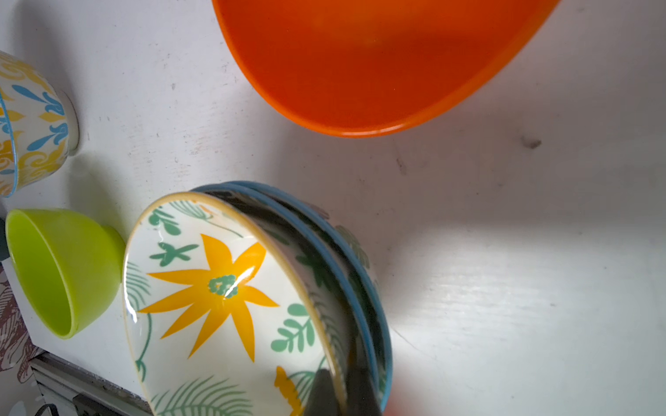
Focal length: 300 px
What's the range from the camera to the leaf bowl at column 219, row 304, in centimeters? Round it. -> 15 cm
Give me the direct distance from the leaf bowl at column 219, row 304 to pixel column 123, row 68. (in centimeters) Round it. -> 19 cm
Camera-to-pixel column 199, row 8 range, in centimeters? Round it. -> 18 cm
